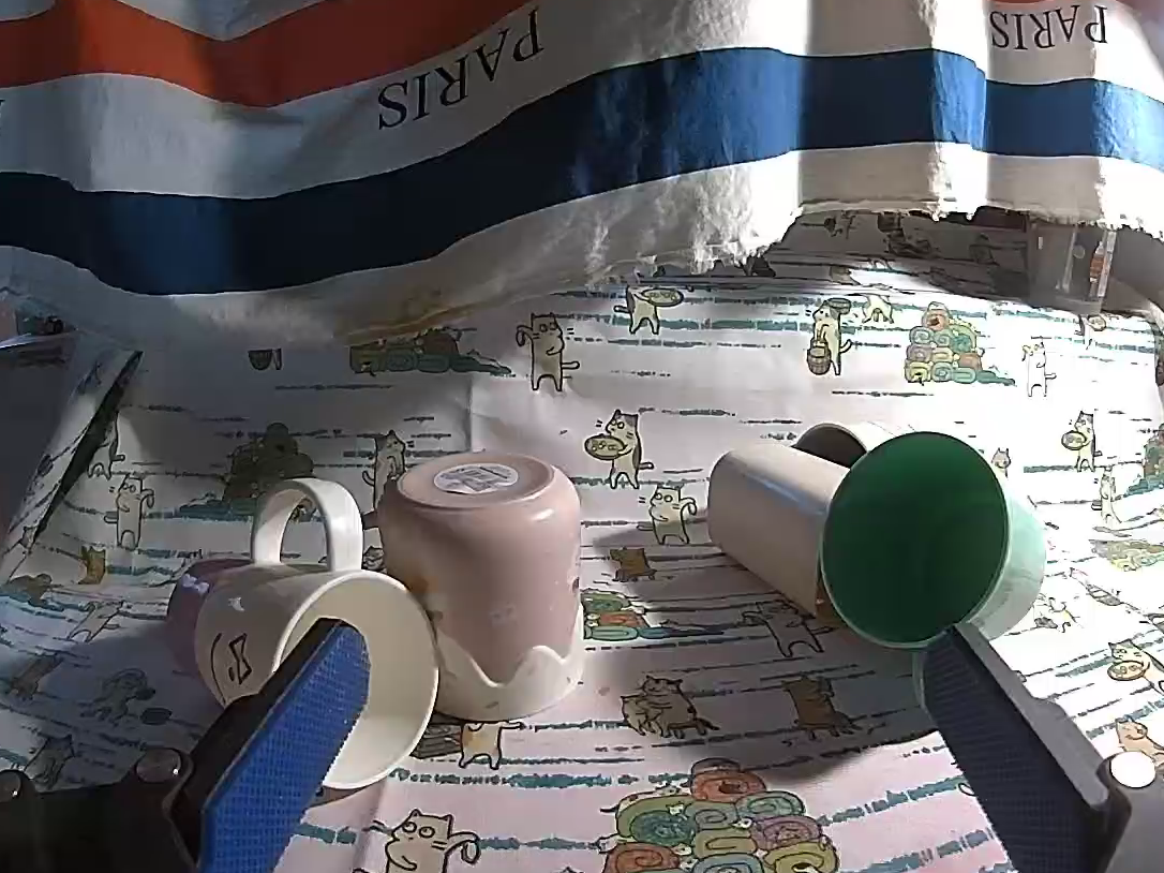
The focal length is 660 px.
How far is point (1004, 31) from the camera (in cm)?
41.4
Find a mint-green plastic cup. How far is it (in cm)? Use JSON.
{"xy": [933, 543], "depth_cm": 25.1}
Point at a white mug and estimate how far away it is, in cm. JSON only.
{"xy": [254, 616], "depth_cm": 18.4}
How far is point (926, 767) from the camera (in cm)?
21.0
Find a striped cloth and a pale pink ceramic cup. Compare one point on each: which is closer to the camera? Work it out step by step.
Striped cloth: at (313, 30), depth ≈ 32.9 cm
Pale pink ceramic cup: at (480, 533), depth ≈ 22.4 cm
Compare the depths: 22.4 < 32.9
Answer: pale pink ceramic cup
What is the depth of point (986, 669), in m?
0.086
